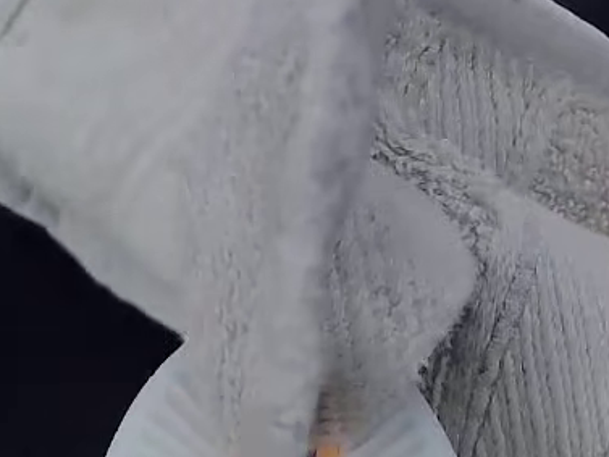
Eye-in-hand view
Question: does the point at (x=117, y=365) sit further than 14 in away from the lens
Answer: no

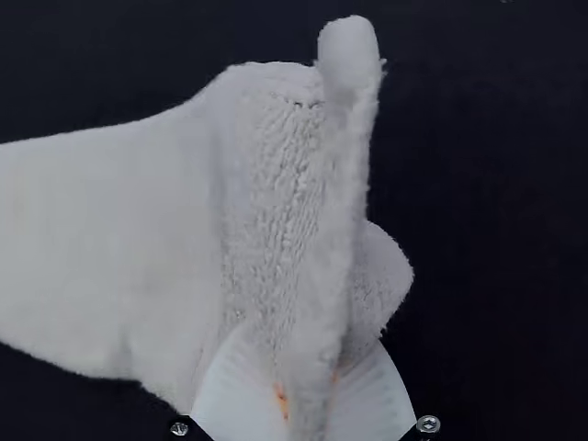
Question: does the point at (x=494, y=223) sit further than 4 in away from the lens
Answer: yes

